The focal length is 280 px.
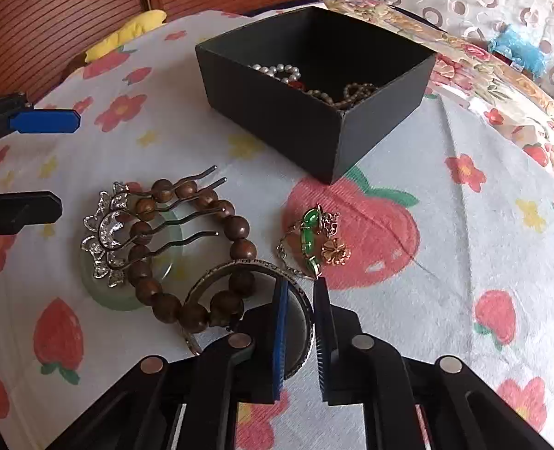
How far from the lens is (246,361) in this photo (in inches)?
2.98

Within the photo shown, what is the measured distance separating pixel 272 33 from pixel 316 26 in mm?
45

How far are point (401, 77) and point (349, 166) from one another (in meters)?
0.06

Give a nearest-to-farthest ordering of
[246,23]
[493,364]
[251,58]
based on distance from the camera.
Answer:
[493,364] → [251,58] → [246,23]

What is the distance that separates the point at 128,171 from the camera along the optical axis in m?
0.18

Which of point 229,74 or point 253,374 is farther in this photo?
point 229,74

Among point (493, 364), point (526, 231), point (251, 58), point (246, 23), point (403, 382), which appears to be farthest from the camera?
point (246, 23)

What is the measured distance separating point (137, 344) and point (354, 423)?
0.11m

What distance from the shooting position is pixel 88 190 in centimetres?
17.8

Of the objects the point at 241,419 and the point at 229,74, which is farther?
the point at 229,74

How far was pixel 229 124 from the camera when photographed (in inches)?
7.91

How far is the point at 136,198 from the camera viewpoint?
15.3cm

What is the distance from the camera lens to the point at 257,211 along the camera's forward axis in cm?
16.2

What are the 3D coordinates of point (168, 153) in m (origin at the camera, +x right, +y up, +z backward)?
(-0.078, 0.050, -0.189)

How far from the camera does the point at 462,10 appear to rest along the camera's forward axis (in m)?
1.11

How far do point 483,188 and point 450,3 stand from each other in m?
1.93

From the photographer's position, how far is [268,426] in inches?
4.15

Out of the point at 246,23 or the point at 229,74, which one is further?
the point at 246,23

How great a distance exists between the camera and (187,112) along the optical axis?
21.3cm

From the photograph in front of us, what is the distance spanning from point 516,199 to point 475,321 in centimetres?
10.9

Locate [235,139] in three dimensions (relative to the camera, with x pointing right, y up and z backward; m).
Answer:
(-0.029, 0.060, -0.192)

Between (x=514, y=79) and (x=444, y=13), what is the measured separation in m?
0.96

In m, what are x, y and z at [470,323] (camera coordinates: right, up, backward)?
(0.102, -0.055, -0.120)
